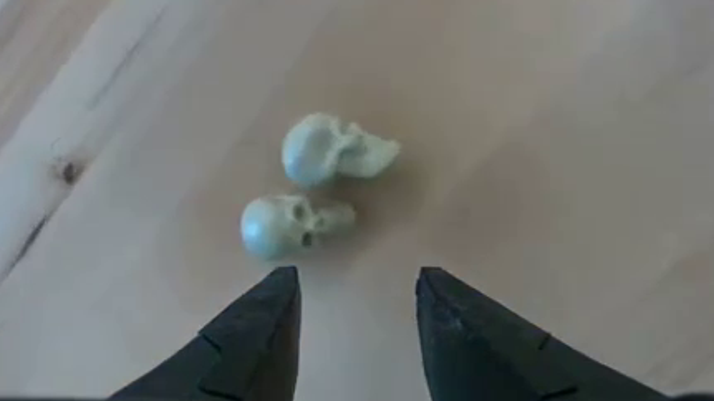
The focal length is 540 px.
what sideways move puts the gripper in line with the pale whitish trinket @ column 332, row 149 (cm)?
left: 0.6 cm
if the hand moves 5 cm straight ahead, does it still fall short of the pale whitish trinket @ column 332, row 149
(a) No (b) Yes
(a)
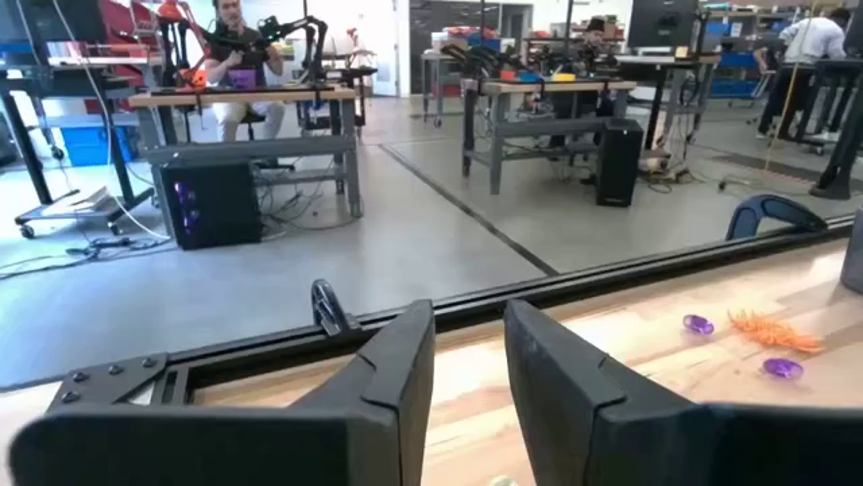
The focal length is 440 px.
what sideways move puts the gripper in line with the purple trinket @ column 780, row 366?
(a) right: 25.7 cm (b) left: 25.7 cm
(a)
if the hand moves 10 cm straight ahead, does it still fall short of the purple trinket @ column 780, row 366
(a) No (b) Yes
(b)
